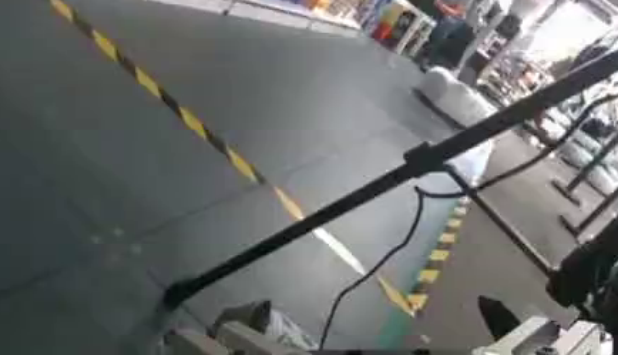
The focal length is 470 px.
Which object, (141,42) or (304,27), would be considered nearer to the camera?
(141,42)

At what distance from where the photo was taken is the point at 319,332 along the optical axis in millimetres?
844

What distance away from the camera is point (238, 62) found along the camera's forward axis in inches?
69.34

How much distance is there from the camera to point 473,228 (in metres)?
1.653

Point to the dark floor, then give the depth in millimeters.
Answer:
(26, 180), 779 millimeters

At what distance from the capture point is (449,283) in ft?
4.056

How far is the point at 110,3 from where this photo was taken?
154.5cm

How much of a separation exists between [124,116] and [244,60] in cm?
80.8

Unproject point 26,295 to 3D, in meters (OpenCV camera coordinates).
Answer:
(-0.356, 0.150, 0.616)

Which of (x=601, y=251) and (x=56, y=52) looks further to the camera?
(x=56, y=52)

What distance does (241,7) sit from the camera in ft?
7.336

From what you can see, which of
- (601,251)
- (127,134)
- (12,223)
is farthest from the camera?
(127,134)

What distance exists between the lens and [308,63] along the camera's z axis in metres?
2.266

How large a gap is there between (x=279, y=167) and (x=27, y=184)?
0.622 meters

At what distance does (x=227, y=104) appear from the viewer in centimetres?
141.2

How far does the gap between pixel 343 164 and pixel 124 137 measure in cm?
71.8

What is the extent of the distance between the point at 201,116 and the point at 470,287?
0.879m

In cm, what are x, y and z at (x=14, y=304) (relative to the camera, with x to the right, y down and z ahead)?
(-36.1, 15.7, 60.0)
